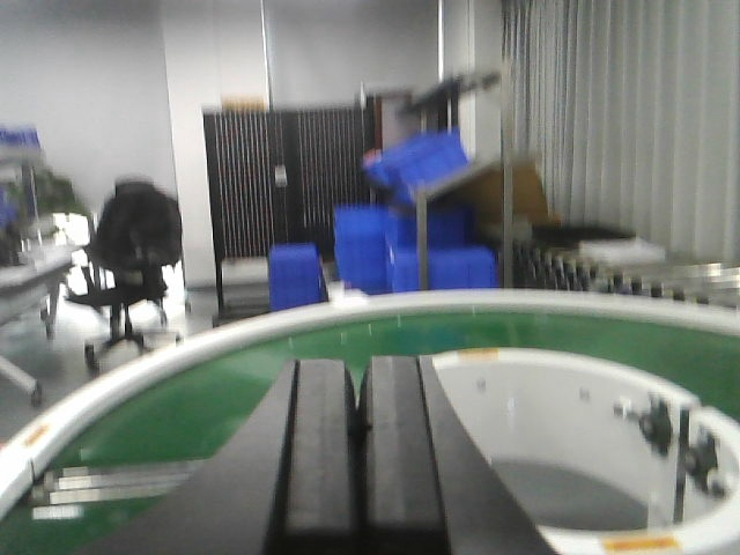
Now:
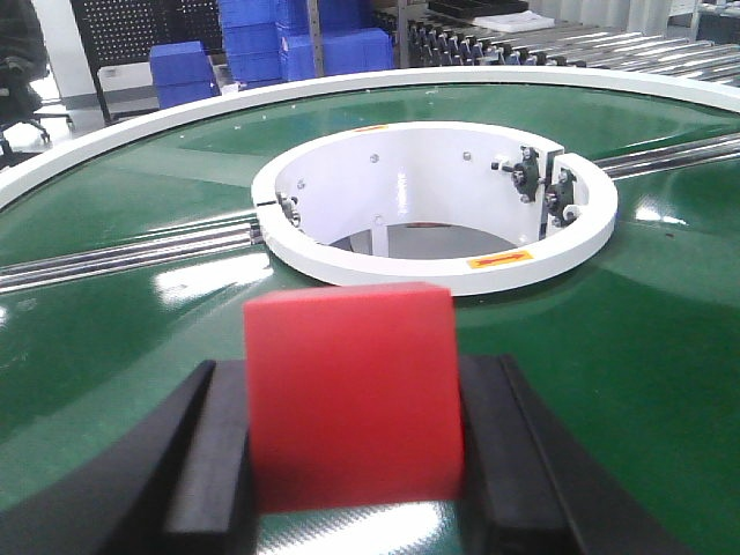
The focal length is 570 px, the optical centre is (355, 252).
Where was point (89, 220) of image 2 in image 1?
[193, 424]
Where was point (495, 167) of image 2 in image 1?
[618, 411]
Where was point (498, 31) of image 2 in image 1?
[607, 257]
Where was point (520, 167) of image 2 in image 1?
[649, 415]
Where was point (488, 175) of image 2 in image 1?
[610, 418]
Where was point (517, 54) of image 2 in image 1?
[629, 282]
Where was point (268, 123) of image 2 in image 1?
[374, 334]
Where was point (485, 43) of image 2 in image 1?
[593, 268]
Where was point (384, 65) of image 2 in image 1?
[487, 281]
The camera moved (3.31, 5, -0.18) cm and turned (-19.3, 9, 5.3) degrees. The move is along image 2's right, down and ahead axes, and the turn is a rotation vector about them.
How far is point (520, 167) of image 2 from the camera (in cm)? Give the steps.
Match in image 1: (649, 415)
Lens distortion: small
Corrected for the turn = (649, 415) rotated by (19.3, -9, -5.3) degrees = (540, 193)
Shift in y = 193 - 167 = 26 px
Pixels from centre = 193 - 252 = -59 px
Depth = (focal length * move down - pixels from centre * move ahead) / shift = (570 * 5 - (-59) * (-0.18)) / 26 = (2850 - 10.62) / 26 = 2839.38 / 26 = 109.2 cm
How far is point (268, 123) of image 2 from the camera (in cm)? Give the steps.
Match in image 1: (374, 334)
Lens distortion: small
Corrected for the turn = (374, 334) rotated by (19.3, -9, -5.3) degrees = (282, 142)
Shift in y = 142 - 123 = 19 px
Pixels from centre = 142 - 252 = -110 px
Depth = (focal length * move down - pixels from centre * move ahead) / shift = (570 * 5 - (-110) * (-0.18)) / 19 = (2850 - 19.8) / 19 = 2830.2 / 19 = 149.0 cm
